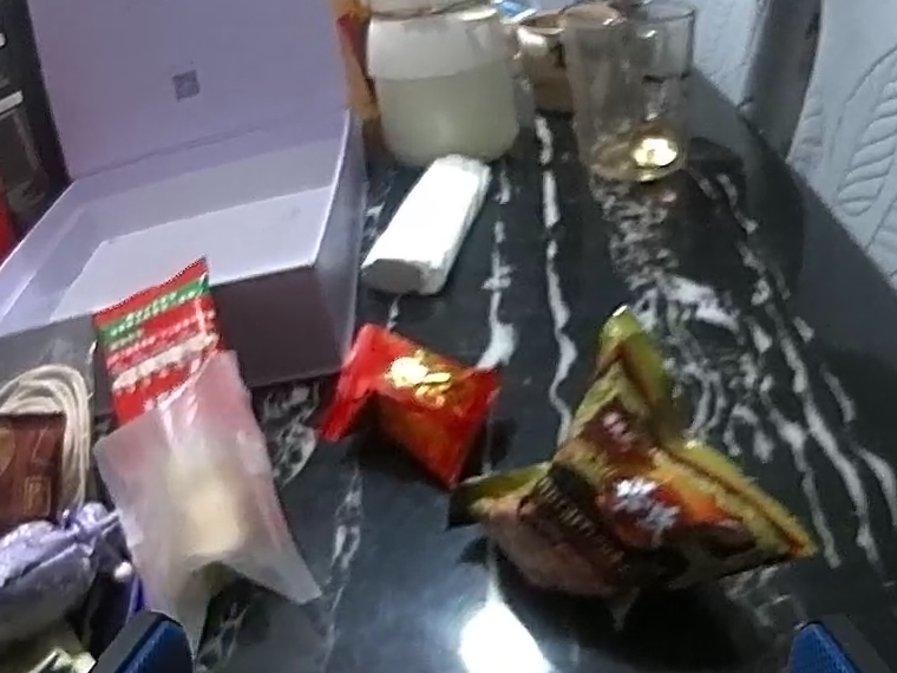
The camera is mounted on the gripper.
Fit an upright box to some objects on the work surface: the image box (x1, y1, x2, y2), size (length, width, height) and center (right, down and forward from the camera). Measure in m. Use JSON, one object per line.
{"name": "brown snack bag", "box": [454, 308, 816, 597], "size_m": [0.103, 0.046, 0.081], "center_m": [0.048, 0.047, 0.199]}

